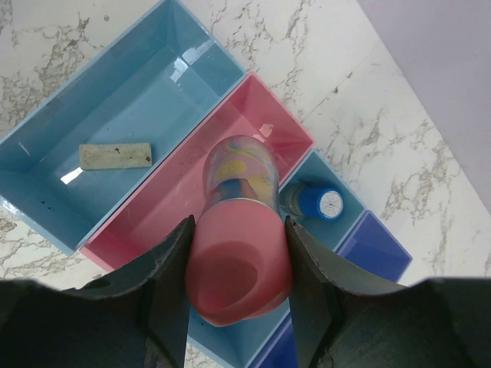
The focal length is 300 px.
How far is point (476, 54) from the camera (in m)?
0.285
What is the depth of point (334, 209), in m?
0.247
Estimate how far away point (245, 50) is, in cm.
29.1
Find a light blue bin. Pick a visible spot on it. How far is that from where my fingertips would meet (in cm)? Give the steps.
Where the fingertips would meet: pixel (240, 226), depth ≈ 14.9 cm
Light blue bin: pixel (164, 74), depth ≈ 26.3 cm
Forward = object depth - fingertip depth = 26.3 - 14.9 = 11.4 cm
Right of the fingertips ≈ -6.8 cm
Down from the fingertips ≈ -11.8 cm
Straight-line distance = sqrt(forward^2 + right^2 + down^2) = sqrt(11.4^2 + (-6.8)^2 + (-11.8)^2) = 17.8 cm
